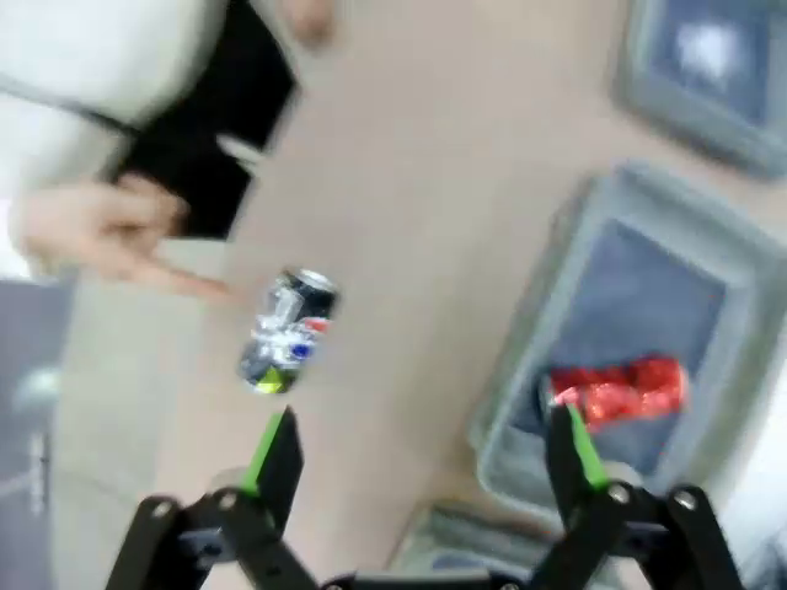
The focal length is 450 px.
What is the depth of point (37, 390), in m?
1.509
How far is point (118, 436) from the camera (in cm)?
145.9
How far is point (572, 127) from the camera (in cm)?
37.6
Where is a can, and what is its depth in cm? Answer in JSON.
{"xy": [287, 332], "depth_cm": 37.5}
